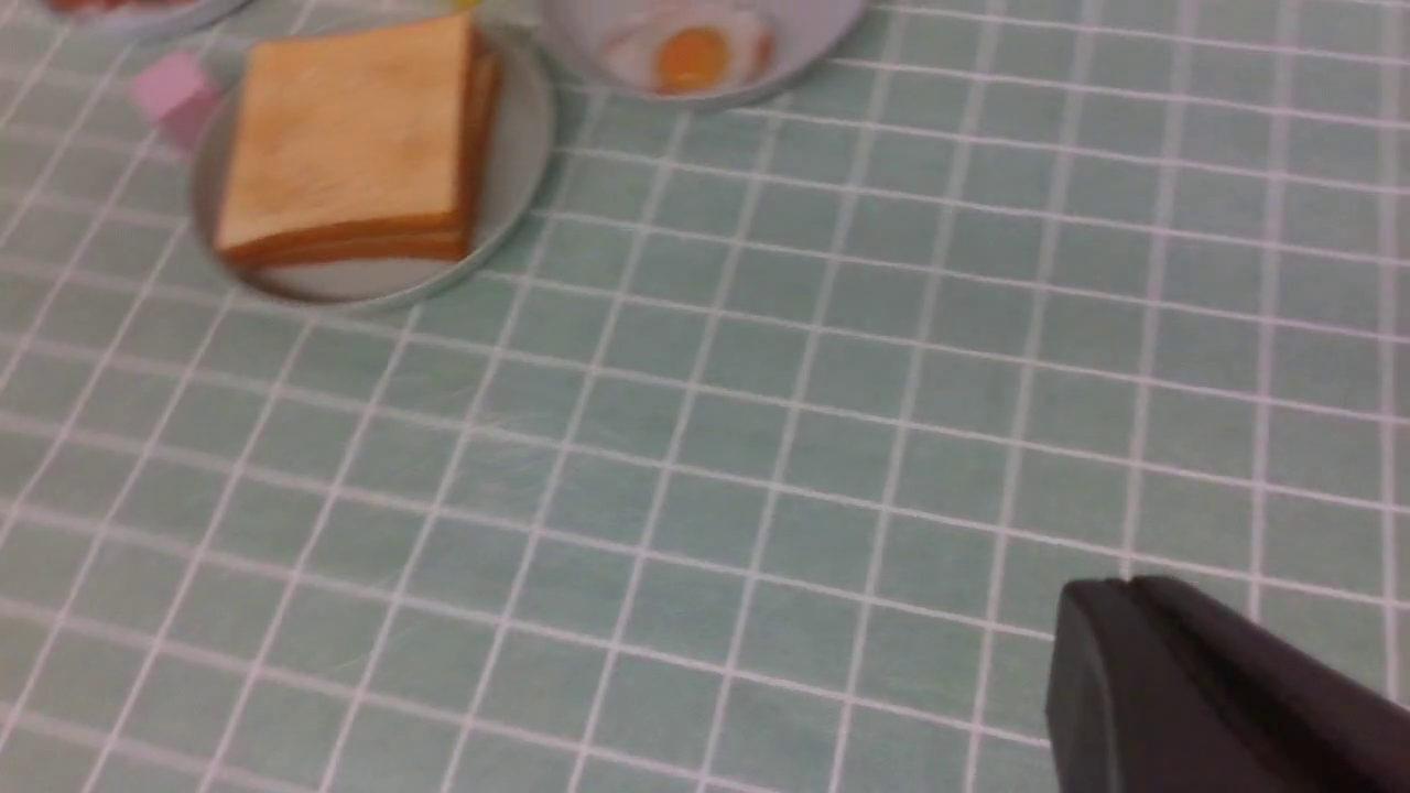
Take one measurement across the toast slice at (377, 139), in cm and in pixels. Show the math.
Physical size ≈ 12.2 cm
Edge pixels: (234, 145), (485, 135)
Size in pixels = √((485 − 234)² + (145 − 135)²) = 251 px
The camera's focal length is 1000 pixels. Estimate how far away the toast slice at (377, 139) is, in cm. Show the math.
Depth = focal length × physical size / size in pixels = 1000 × 12.2 / 251 = 48.6 cm
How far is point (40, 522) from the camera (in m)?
0.462
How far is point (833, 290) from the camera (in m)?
0.471
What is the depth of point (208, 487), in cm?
46.0
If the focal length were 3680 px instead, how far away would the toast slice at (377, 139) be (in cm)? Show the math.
Depth = focal length × physical size / size in pixels = 3680 × 12.2 / 251 = 178.9 cm
